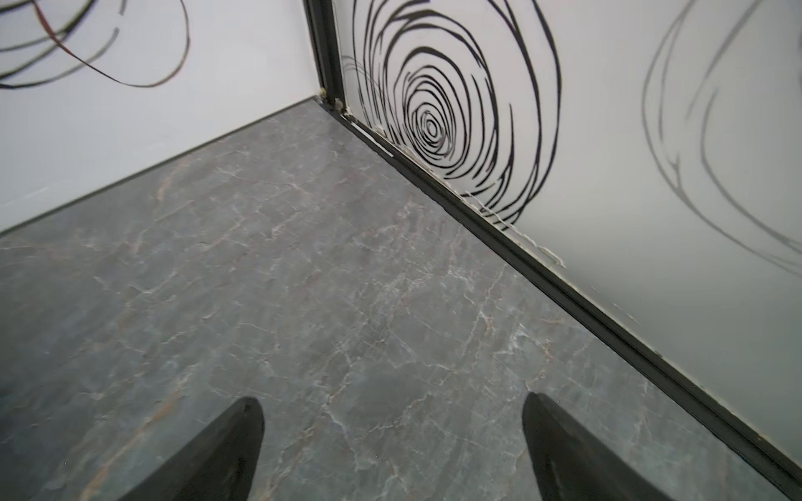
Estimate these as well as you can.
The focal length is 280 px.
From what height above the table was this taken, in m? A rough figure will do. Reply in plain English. The camera is 0.23 metres above the table.
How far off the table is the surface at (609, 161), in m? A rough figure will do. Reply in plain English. The surface at (609, 161) is 0.09 metres above the table.
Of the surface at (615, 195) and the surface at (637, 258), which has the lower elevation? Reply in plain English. The one that's lower is the surface at (637, 258).
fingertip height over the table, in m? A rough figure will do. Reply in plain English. To bring its tips level with the table, the hand must descend 0.12 metres.
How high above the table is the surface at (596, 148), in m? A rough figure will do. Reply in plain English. Relative to the table, the height of the surface at (596, 148) is 0.09 metres.
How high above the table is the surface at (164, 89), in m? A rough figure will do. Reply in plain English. The surface at (164, 89) is 0.06 metres above the table.
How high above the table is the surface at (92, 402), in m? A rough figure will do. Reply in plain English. The surface at (92, 402) is 0.00 metres above the table.
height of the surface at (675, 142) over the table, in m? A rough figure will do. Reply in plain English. The surface at (675, 142) is 0.11 metres above the table.
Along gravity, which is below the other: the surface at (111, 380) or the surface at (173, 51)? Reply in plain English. The one that's lower is the surface at (111, 380).
